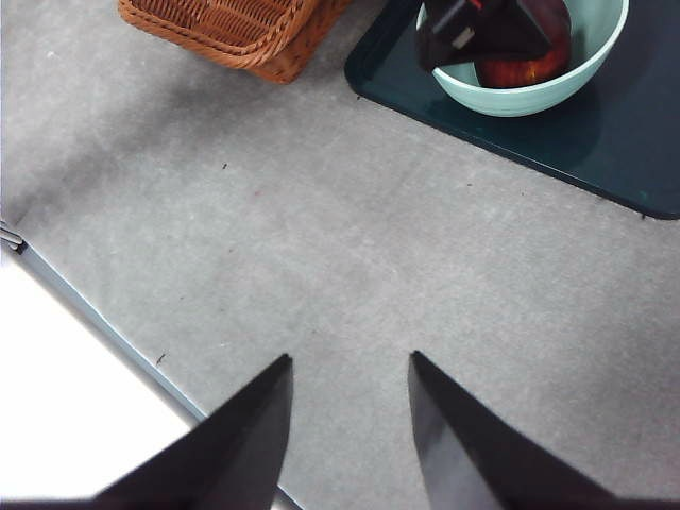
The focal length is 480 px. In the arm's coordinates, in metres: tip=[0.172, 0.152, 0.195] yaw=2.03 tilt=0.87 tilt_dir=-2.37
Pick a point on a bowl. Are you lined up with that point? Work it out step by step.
Bowl: pixel (531, 90)
Where the gripper would land, going straight down: (453, 431)
Gap right in the image ≈ 0.067 m
Gap up in the image ≈ 0.171 m
Image right, in the arm's axes = (cos(yaw), sin(yaw)) = (cos(2.03), sin(2.03)) = (-0.443, 0.896)
Image up, in the arm's axes = (-sin(yaw), cos(yaw)) = (-0.896, -0.443)
Move = gap right × image right + gap up × image up = 0.067 × (-0.443, 0.896) + 0.171 × (-0.896, -0.443) = (-0.183, -0.016) m
New position = tip + move = (0.172, 0.152) + (-0.183, -0.016) = (-0.011, 0.136) m
Length of the move = √((-0.183)² + (-0.016)²) = 0.184 m
Lined up (within 0.02 m)? 0.184 ≥ 0.02, so no
